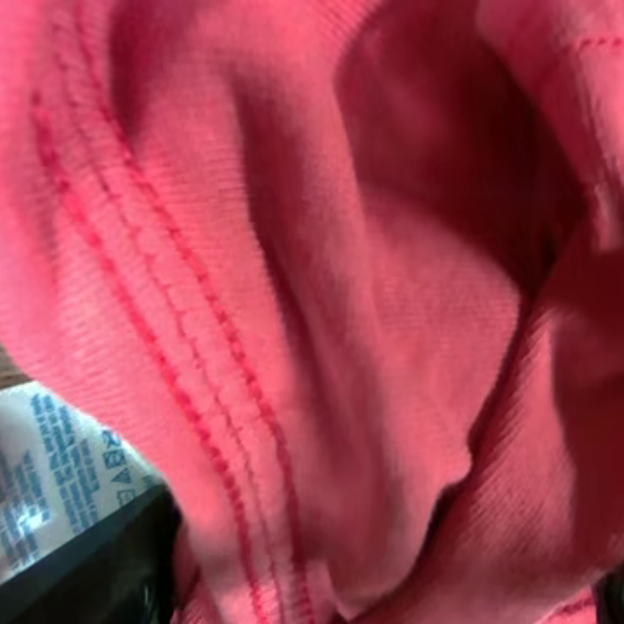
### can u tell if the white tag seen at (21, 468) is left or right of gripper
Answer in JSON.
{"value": "left"}

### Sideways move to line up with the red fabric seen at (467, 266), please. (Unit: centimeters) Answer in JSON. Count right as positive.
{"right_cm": 1.3}

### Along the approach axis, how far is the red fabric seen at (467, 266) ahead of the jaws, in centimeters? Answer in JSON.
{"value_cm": 0.8}

